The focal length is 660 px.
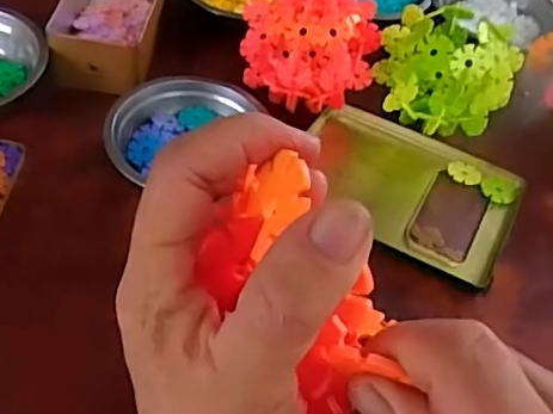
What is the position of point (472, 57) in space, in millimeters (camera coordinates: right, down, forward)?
(161, -124, 572)

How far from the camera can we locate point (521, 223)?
615 millimetres

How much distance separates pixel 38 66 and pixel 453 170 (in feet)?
1.277

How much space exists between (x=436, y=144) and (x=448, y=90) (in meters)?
0.075

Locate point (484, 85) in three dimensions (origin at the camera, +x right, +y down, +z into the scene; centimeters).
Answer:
(17.5, -10.3, 58.4)

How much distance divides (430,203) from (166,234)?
0.449 metres

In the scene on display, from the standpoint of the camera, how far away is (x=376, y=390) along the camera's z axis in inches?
6.63

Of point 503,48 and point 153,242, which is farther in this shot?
point 503,48

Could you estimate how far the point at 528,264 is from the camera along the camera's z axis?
0.580m

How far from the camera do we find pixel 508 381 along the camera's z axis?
0.489 ft

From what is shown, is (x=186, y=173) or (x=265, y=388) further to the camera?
(x=186, y=173)

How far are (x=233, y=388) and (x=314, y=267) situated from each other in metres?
0.034

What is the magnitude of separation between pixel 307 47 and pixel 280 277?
446 mm

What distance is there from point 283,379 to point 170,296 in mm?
39

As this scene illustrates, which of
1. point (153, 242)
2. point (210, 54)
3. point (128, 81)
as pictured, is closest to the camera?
point (153, 242)

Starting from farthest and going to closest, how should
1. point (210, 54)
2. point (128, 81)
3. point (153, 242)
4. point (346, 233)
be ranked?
1. point (210, 54)
2. point (128, 81)
3. point (153, 242)
4. point (346, 233)

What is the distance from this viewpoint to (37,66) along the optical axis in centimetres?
58.8

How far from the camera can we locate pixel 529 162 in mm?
657

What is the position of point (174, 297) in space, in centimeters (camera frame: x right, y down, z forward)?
(-2.7, 2.4, 17.5)

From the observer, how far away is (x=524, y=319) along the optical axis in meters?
0.539

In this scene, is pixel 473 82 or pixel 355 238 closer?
pixel 355 238

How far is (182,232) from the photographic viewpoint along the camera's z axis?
0.592ft

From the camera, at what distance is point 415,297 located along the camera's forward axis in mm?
537
